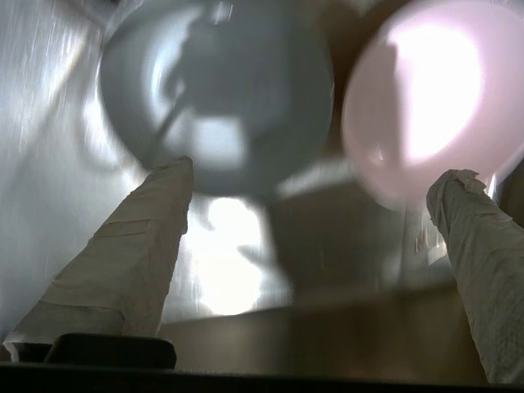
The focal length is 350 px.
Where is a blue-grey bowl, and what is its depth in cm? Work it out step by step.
Pixel: (219, 99)
Edges: (102, 99), (332, 99)
Span in pixels = 332 − 102 = 230 px
Physical span ≈ 15.2 cm
Depth = focal length × physical span ÷ span in pixels = 350 × 15.2 ÷ 230 = 23.1 cm
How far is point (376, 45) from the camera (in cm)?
23.1
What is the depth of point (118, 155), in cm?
24.3
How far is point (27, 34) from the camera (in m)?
0.202
